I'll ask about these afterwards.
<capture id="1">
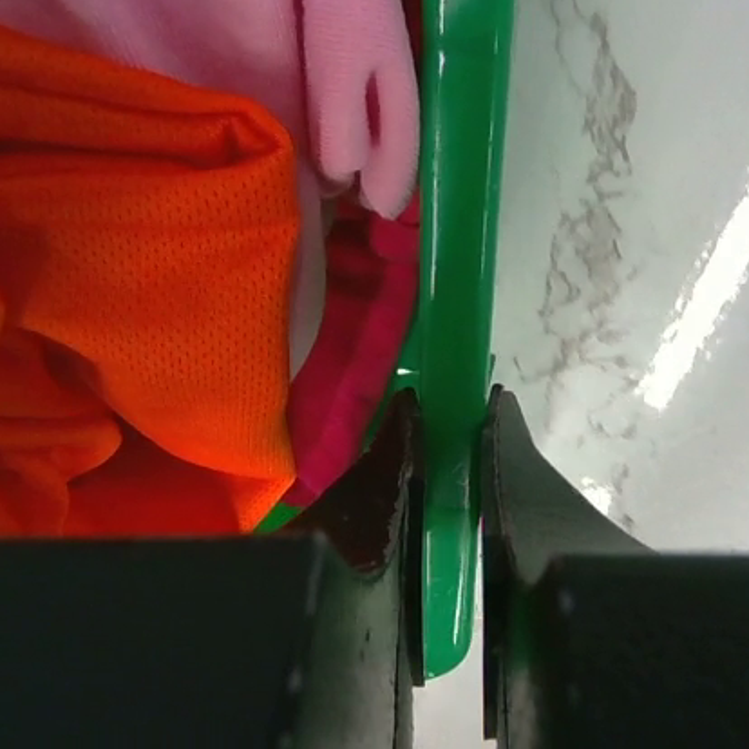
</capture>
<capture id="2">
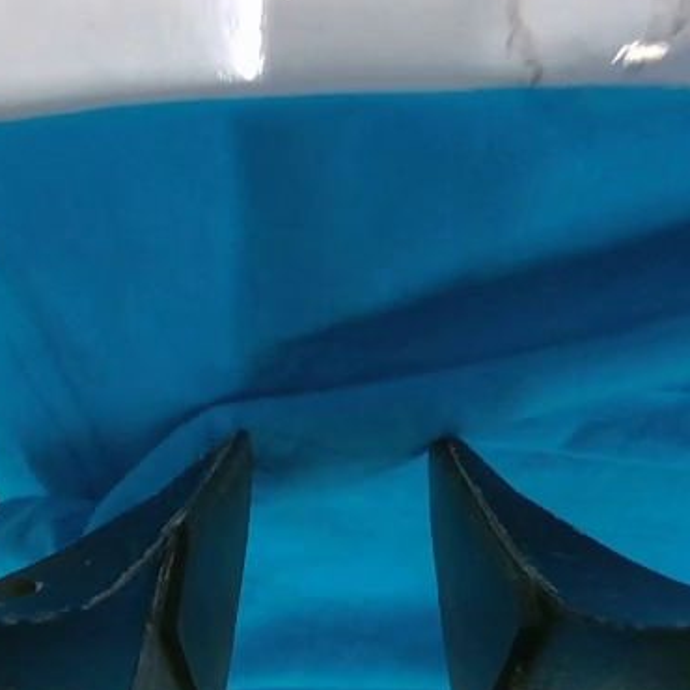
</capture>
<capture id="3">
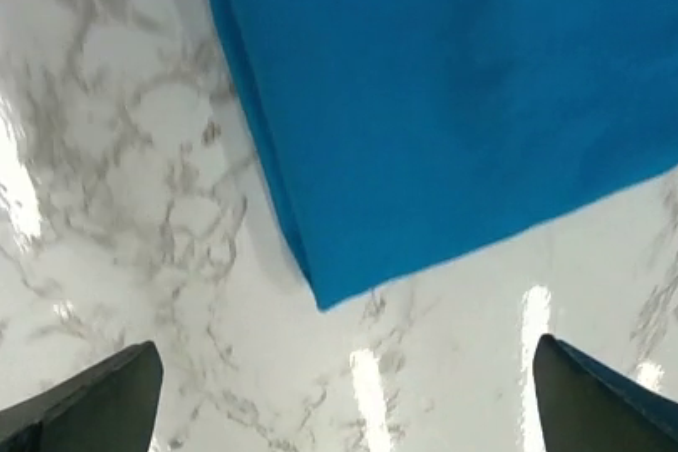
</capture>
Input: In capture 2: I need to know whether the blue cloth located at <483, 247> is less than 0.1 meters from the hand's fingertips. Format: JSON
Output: {"result": true}
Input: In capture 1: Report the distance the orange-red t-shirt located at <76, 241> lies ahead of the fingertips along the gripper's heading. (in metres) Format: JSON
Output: {"result_m": 0.011}
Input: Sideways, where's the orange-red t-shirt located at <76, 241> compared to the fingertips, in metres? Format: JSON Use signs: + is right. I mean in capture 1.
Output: {"right_m": -0.068}
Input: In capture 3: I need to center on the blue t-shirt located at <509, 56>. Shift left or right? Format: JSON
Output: {"result": "right"}
